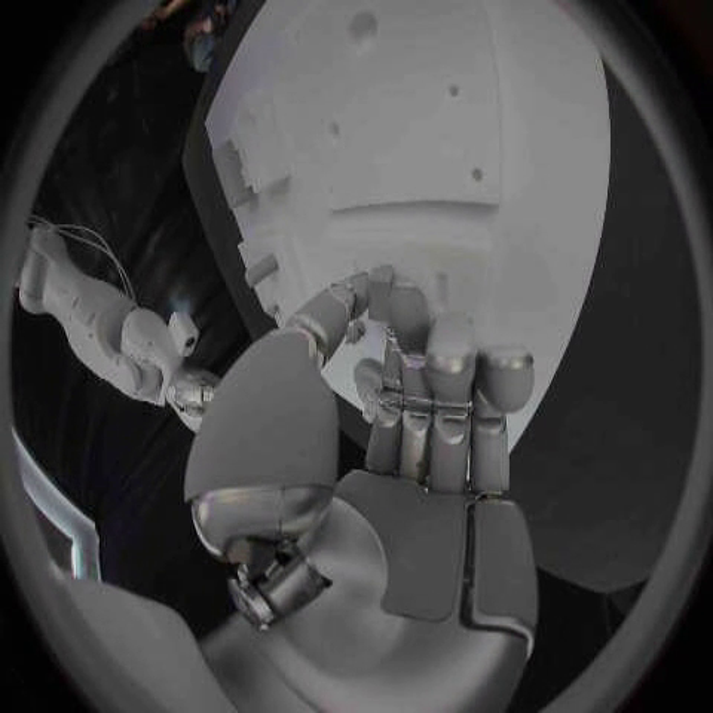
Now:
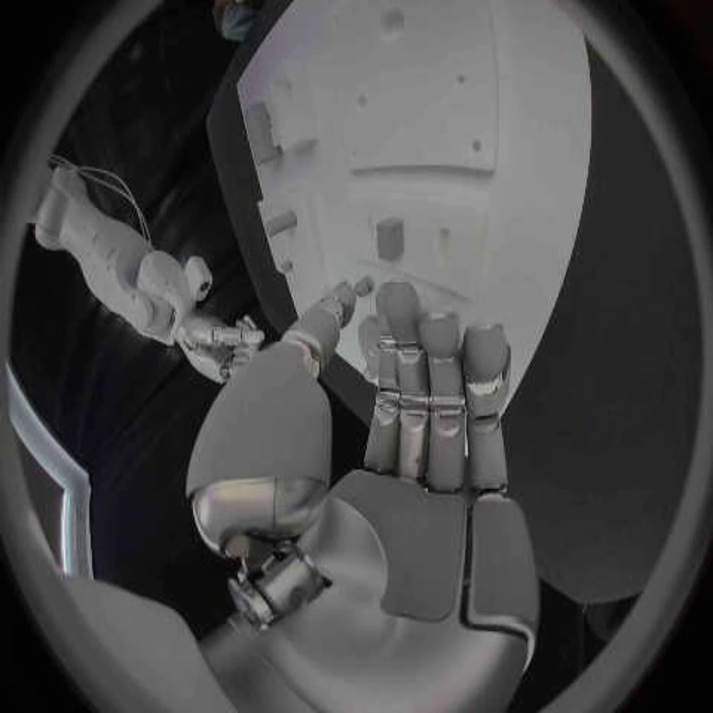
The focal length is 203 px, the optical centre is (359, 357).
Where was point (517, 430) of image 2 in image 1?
[527, 457]
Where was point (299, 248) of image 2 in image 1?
[284, 294]
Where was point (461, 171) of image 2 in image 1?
[459, 204]
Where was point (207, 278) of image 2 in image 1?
[192, 333]
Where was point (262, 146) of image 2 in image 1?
[234, 187]
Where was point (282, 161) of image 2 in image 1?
[257, 202]
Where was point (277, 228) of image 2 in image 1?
[259, 273]
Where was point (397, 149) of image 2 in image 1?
[381, 184]
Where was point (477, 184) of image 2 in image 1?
[478, 219]
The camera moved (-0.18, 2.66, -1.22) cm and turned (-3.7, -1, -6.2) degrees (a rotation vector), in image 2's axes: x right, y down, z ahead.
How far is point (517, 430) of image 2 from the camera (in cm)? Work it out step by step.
Same point in image 1: (527, 457)
Lens distortion: too large to triangulate
Estimated depth ~ 15.9 cm
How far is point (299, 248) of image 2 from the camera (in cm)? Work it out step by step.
Same point in image 1: (284, 294)
Lens distortion: too large to triangulate
Estimated depth ~ 24.5 cm
